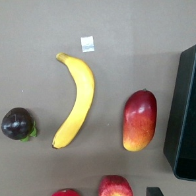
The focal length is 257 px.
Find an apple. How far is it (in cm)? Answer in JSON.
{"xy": [115, 194], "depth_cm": 47.8}
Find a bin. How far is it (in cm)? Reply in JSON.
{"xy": [179, 101], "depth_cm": 47.3}
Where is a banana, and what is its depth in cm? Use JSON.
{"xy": [76, 101], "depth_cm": 49.9}
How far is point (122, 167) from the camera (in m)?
0.54
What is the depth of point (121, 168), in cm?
53.9
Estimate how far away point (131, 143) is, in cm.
48.7
